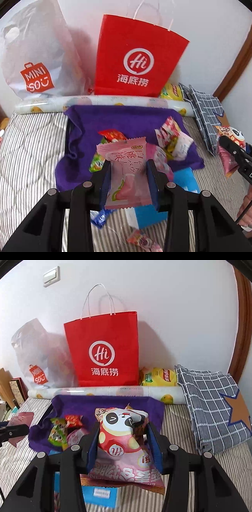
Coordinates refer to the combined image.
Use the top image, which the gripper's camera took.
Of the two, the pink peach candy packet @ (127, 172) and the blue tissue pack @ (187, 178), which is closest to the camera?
the pink peach candy packet

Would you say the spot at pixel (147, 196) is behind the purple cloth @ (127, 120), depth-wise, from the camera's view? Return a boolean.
false

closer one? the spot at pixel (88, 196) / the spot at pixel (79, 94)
the spot at pixel (88, 196)

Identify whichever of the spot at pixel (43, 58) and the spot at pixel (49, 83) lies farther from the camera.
the spot at pixel (49, 83)

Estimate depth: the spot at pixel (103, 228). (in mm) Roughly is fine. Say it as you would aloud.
one hundred fifty-eight millimetres

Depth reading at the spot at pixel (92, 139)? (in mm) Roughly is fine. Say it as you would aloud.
two hundred seventy-nine millimetres

